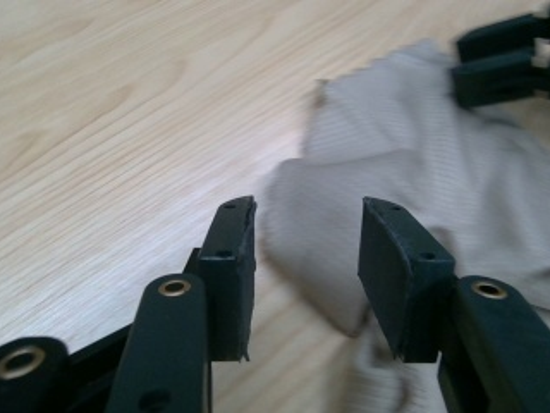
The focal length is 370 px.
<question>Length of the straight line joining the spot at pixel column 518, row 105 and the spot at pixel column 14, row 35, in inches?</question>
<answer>11.1 in</answer>
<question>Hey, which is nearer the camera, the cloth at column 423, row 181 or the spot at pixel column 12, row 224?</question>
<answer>the spot at pixel column 12, row 224</answer>
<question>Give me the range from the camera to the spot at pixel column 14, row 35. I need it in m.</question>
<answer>0.197 m</answer>
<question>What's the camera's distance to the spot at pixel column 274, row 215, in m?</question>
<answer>0.159 m</answer>
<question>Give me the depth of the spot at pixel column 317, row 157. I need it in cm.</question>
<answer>17.9 cm</answer>
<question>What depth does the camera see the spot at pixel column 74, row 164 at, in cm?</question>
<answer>16.3 cm</answer>
